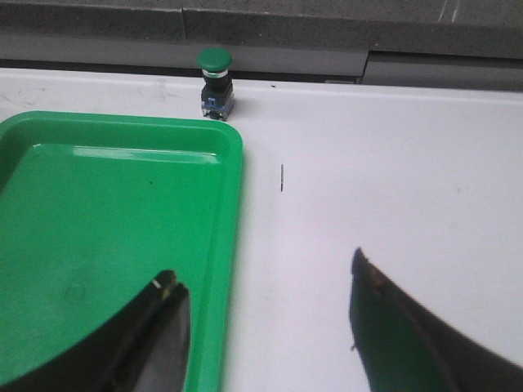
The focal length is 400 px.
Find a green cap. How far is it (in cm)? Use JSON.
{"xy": [213, 59], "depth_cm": 43.7}
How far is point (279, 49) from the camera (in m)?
0.51
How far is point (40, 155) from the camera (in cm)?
43.6
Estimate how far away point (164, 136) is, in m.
0.44
